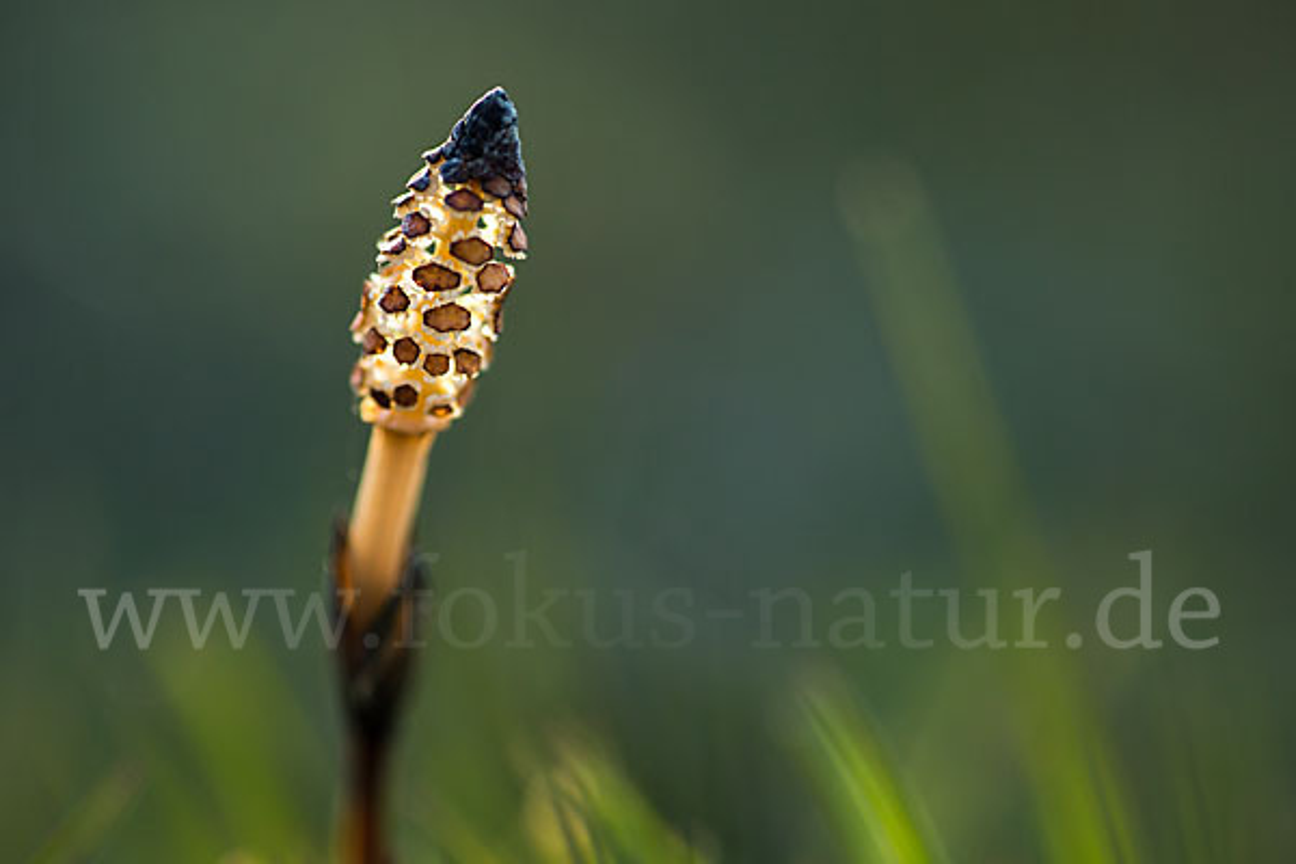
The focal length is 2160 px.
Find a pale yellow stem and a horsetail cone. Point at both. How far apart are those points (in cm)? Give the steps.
Pale yellow stem: pixel (385, 517), depth ≈ 17.3 cm
Horsetail cone: pixel (441, 275), depth ≈ 16.0 cm
Gap across the image ≈ 1.9 cm
Depth gap = 17.3 − 16.0 = 1.3 cm
Distance = √(gap across the image² + depth gap²) = √(1.9² + 1.3²) = 2.3 cm
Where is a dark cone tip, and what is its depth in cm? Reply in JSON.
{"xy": [484, 143], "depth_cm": 16.0}
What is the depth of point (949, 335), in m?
0.208
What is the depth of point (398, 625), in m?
0.172
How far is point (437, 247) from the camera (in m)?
0.160
